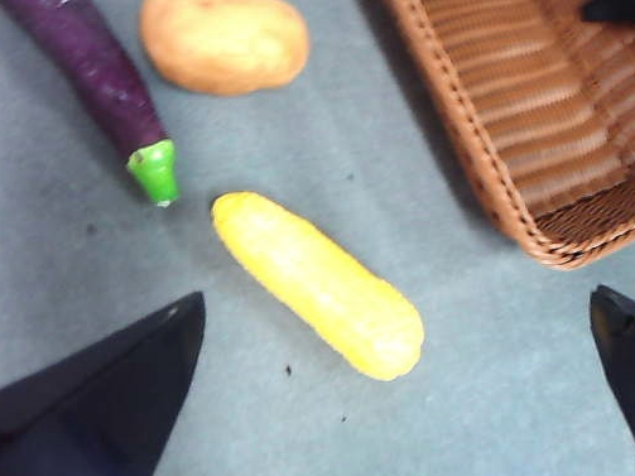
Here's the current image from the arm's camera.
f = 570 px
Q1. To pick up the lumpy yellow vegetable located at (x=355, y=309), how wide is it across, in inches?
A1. Roughly 1.5 in.

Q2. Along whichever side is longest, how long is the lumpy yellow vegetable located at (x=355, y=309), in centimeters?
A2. Roughly 13.3 cm.

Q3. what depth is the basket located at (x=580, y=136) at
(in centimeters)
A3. Roughly 45.2 cm.

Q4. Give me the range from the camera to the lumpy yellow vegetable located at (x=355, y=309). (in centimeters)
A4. Roughly 28.9 cm.

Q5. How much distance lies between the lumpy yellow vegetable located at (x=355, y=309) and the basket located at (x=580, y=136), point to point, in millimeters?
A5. Roughly 253 mm.

